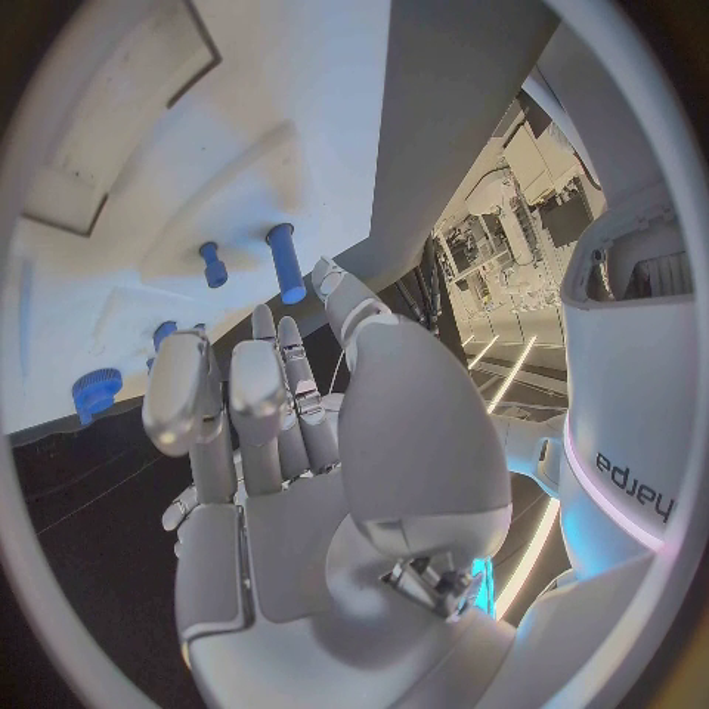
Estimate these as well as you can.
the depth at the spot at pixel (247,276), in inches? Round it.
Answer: I'd estimate 6 in.
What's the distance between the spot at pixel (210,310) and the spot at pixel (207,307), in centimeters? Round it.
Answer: Straight line: 1 cm.
